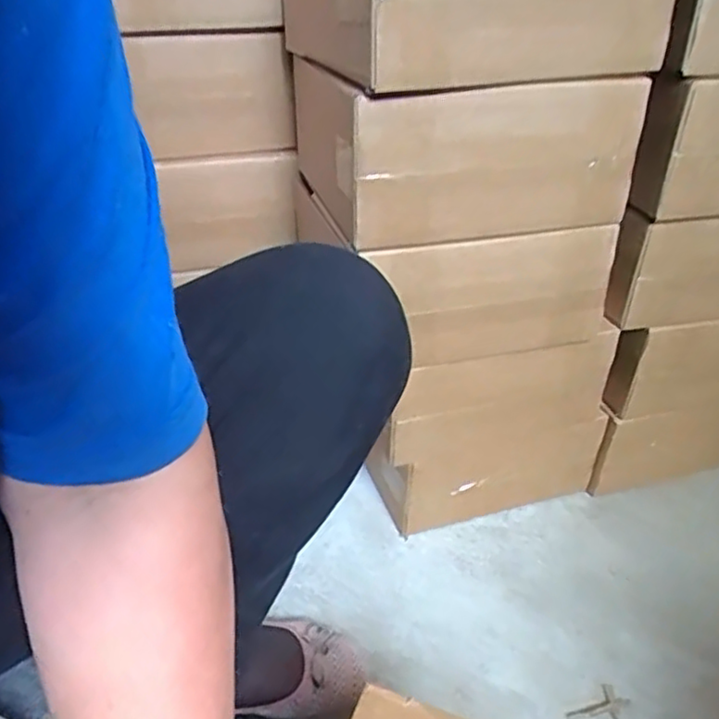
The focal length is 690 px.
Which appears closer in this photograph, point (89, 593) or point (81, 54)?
point (81, 54)

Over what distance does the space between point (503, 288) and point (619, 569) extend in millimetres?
370

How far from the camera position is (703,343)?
708mm

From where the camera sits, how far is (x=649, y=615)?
72.0 centimetres

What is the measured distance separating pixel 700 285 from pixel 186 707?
578mm

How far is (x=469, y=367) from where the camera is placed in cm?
66.5

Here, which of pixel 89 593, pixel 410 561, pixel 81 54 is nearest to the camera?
pixel 81 54

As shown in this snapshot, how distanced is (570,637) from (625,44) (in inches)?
21.72

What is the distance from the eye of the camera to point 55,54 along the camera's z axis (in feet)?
0.74

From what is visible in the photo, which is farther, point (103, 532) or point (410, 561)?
point (410, 561)

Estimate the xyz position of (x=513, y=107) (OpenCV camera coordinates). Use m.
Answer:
(0.122, -0.198, 0.544)

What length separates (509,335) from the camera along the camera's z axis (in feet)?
2.13

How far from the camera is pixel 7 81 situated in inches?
8.39

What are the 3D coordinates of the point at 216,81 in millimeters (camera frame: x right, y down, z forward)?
(-152, -295, 733)

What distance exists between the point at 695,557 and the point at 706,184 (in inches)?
16.23

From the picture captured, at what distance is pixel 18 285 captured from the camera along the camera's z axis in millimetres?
237

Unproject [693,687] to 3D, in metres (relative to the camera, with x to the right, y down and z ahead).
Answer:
(0.321, 0.315, 0.663)

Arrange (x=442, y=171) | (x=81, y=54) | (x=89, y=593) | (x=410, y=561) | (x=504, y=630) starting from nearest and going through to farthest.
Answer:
1. (x=81, y=54)
2. (x=89, y=593)
3. (x=442, y=171)
4. (x=504, y=630)
5. (x=410, y=561)

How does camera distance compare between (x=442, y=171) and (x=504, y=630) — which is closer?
(x=442, y=171)

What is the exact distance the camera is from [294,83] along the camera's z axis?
2.420 ft

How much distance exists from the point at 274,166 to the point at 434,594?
49.9 centimetres

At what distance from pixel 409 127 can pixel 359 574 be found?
19.01 inches

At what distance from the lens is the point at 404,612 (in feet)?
2.40
